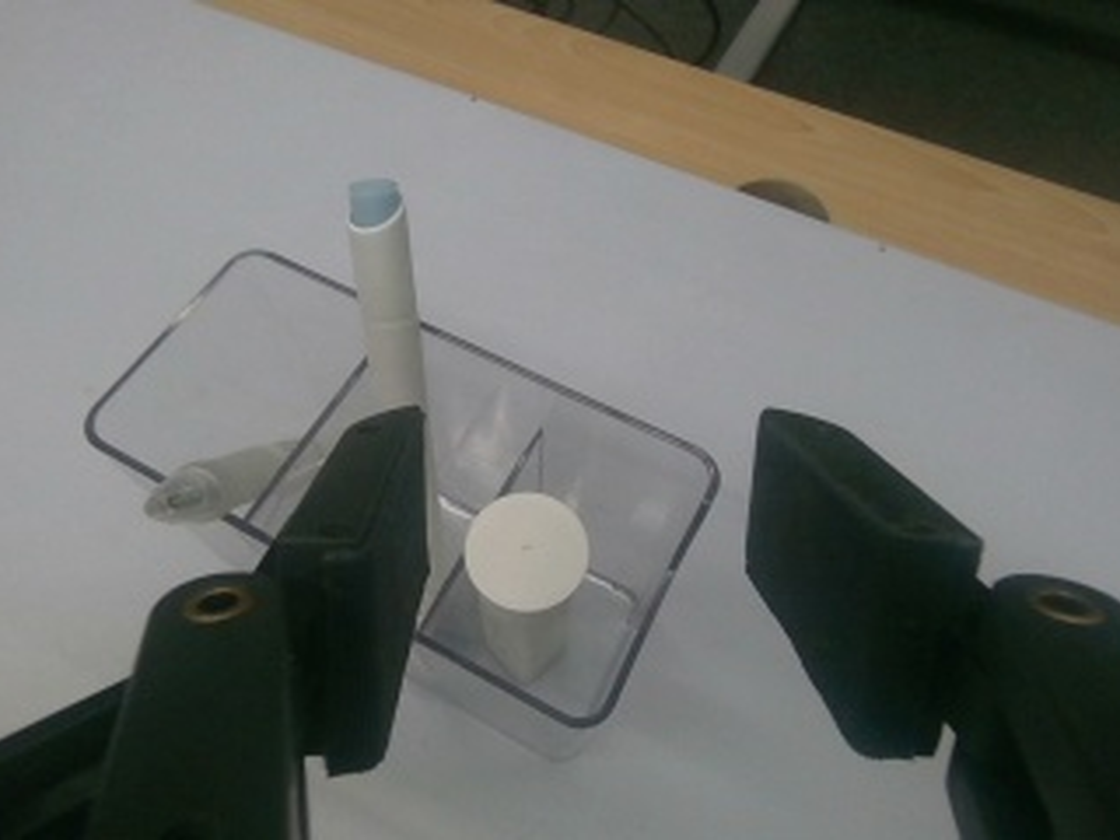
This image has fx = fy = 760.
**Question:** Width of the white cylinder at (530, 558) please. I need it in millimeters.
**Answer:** About 22 millimeters.

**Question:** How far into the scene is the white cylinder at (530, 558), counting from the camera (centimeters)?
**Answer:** About 16.0 centimeters.

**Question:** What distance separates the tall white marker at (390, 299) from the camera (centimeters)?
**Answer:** About 16.2 centimeters.

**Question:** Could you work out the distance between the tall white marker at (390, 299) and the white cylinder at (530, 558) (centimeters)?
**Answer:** About 6.2 centimeters.

